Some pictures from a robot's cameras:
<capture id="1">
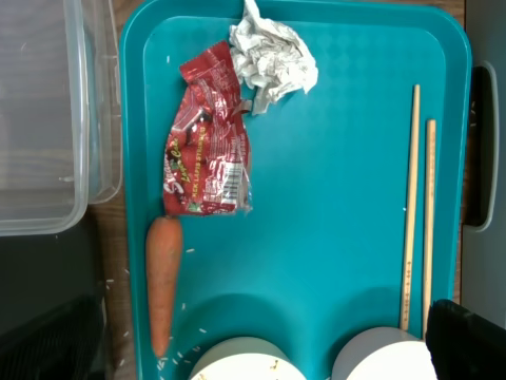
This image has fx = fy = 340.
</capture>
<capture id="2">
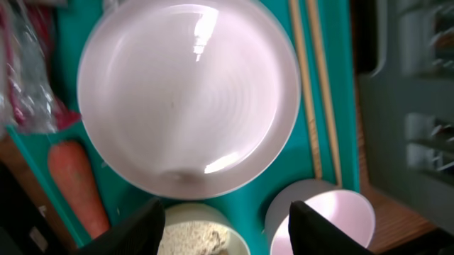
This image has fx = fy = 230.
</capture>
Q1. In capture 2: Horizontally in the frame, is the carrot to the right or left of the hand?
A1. left

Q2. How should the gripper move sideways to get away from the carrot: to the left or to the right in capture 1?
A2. right

